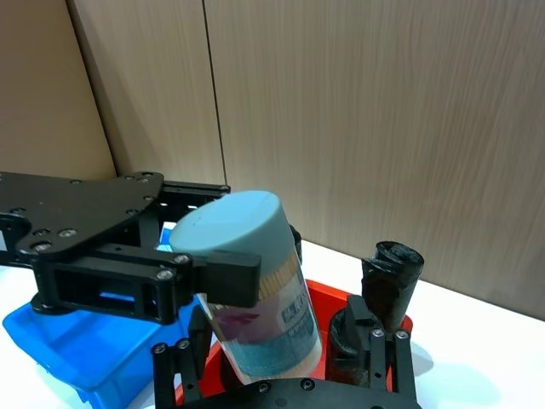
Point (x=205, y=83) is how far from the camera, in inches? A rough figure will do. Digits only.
24

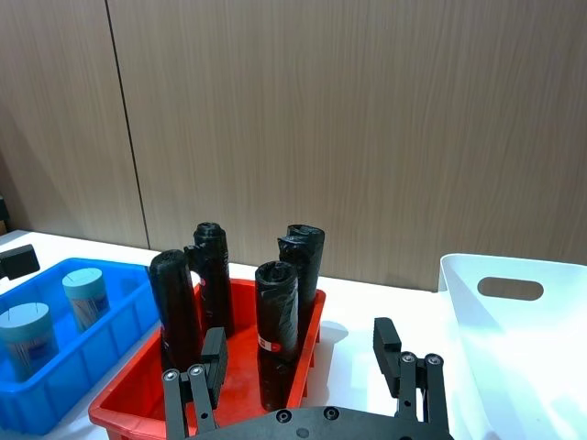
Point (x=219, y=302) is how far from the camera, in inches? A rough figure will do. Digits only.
19

